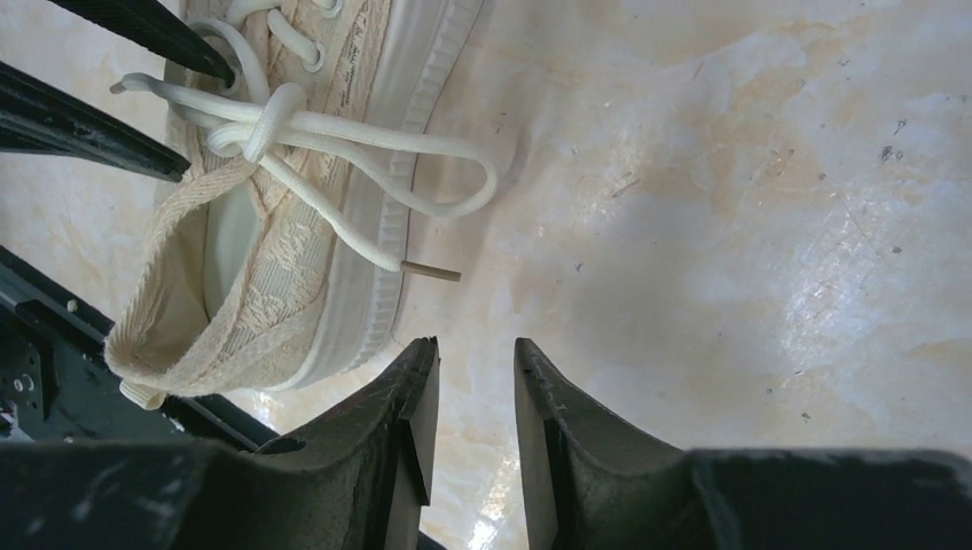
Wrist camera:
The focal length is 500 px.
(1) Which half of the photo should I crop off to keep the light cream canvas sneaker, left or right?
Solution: right
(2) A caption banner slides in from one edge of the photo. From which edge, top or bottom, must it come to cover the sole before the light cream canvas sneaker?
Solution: top
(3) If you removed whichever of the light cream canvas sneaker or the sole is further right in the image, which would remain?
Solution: the light cream canvas sneaker
